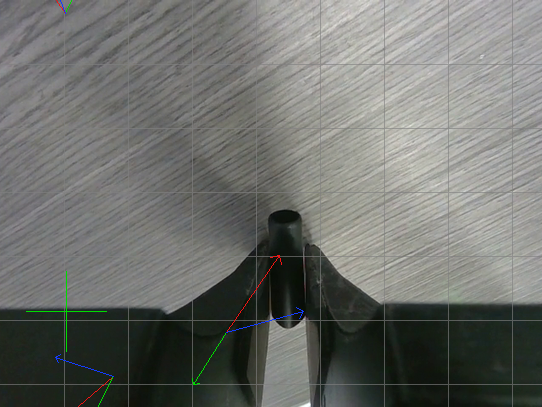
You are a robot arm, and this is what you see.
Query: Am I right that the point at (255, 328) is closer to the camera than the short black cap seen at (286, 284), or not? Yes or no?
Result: Yes
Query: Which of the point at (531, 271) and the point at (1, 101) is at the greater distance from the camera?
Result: Looking at the point at (531, 271) and the point at (1, 101), the one further back is the point at (531, 271).
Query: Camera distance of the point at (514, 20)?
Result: Measured from the camera, the point at (514, 20) is 9.9 centimeters away.
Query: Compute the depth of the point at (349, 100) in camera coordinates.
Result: The point at (349, 100) is at a depth of 11.0 centimeters.
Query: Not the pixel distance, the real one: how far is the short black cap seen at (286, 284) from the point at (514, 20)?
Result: A straight line from the short black cap seen at (286, 284) to the point at (514, 20) would be 10.4 centimeters long.
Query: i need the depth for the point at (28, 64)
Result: Seen from the camera, the point at (28, 64) lies at a depth of 9.2 centimeters.
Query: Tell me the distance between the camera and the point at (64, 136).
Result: From the lens, the point at (64, 136) is about 10.5 centimeters away.
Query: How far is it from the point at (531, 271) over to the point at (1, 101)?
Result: A string stretched from the point at (531, 271) to the point at (1, 101) would measure 24.7 centimeters.
